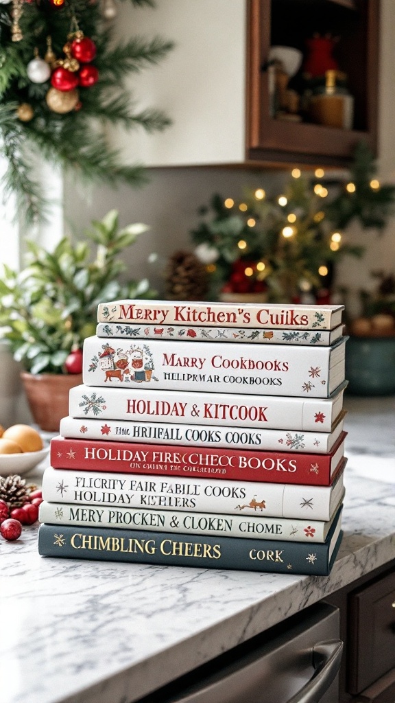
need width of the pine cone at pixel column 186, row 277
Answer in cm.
The pine cone at pixel column 186, row 277 is roughly 6.7 cm across.

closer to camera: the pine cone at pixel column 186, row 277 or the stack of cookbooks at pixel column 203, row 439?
Between the pine cone at pixel column 186, row 277 and the stack of cookbooks at pixel column 203, row 439, the lens is nearest to the stack of cookbooks.

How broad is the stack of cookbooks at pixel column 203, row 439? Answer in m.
In reality, the stack of cookbooks at pixel column 203, row 439 is 0.262 m wide.

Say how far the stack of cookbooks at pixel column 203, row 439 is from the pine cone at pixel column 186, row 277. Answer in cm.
The segment joining the stack of cookbooks at pixel column 203, row 439 and the pine cone at pixel column 186, row 277 has a length of 82.8 cm.

